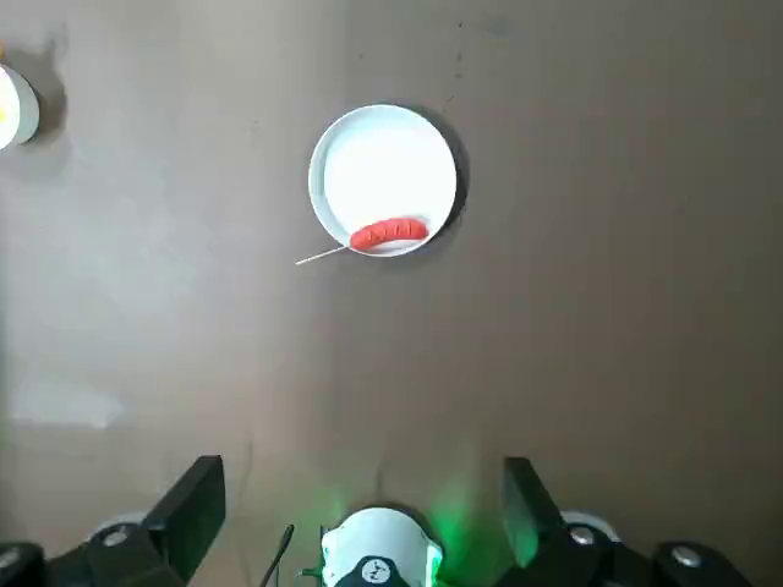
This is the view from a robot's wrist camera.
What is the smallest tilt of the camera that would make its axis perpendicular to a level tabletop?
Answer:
~15 degrees
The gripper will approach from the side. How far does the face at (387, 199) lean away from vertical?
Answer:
~89 degrees
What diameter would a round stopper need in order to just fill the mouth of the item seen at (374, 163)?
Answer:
~174 mm
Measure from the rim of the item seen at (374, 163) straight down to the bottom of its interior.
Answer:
~13 mm
